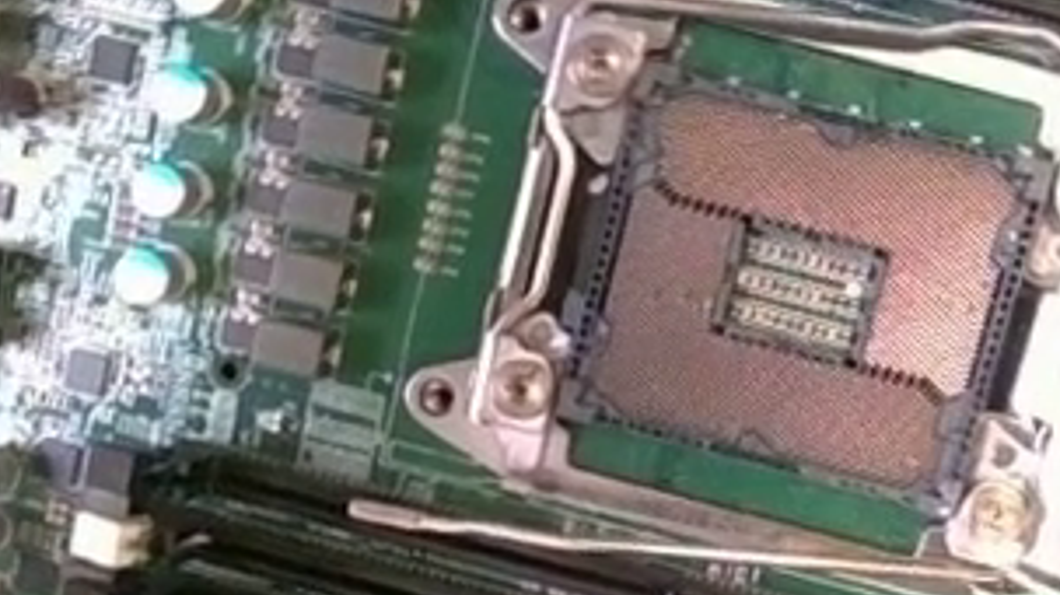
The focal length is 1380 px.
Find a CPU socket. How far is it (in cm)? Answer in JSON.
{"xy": [792, 278], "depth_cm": 19.5}
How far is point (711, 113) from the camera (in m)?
0.193
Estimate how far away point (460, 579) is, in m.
0.207
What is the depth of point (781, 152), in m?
0.192
